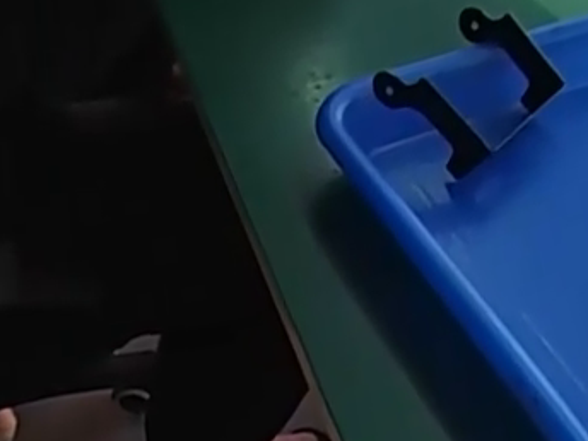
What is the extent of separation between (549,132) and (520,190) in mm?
35

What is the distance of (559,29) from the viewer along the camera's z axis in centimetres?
42.4

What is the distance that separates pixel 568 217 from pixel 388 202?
91 mm

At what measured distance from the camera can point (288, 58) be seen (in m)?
0.766

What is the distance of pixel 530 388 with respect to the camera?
285 millimetres

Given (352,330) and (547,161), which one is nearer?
(352,330)

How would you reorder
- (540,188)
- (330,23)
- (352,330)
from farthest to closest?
(330,23)
(540,188)
(352,330)

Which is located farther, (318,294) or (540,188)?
(540,188)

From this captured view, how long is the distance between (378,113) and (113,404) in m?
0.890

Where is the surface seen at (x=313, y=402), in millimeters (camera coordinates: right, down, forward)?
(23, 214, 1139)

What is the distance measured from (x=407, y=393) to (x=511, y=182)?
0.411 ft

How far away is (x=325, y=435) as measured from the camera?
1138 mm

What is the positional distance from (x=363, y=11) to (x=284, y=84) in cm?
9.1

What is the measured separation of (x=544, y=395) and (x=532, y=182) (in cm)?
14.3

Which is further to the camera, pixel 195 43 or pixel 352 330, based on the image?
pixel 195 43

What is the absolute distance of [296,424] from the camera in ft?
3.721

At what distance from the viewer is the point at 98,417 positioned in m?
1.219

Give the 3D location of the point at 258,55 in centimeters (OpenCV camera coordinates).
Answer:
(-2.7, -12.8, 76.0)

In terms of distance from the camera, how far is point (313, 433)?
1.145m

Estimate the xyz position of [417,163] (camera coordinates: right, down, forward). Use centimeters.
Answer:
(5.3, -2.4, 41.0)

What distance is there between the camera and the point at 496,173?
0.407m

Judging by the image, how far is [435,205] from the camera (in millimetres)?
401

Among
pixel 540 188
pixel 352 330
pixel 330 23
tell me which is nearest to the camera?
pixel 352 330
